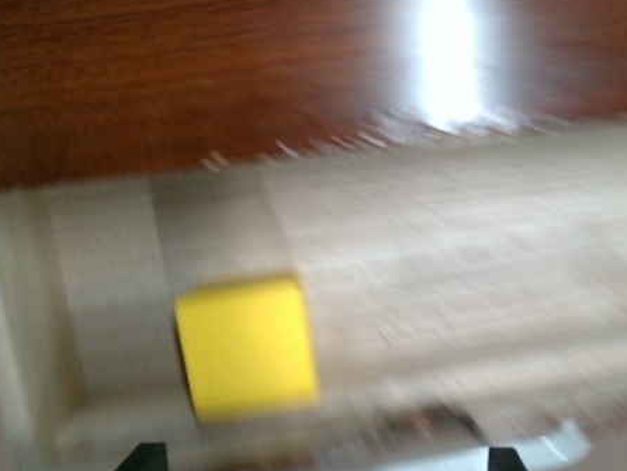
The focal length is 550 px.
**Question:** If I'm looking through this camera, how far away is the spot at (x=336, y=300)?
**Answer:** 268 mm

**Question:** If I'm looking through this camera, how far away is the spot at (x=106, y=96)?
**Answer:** 175 mm

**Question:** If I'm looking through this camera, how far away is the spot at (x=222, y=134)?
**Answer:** 175 mm

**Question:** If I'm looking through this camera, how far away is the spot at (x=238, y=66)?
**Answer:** 174 mm

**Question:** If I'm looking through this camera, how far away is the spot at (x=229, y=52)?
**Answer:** 173 mm

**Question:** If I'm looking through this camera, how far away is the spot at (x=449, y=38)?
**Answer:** 173 mm

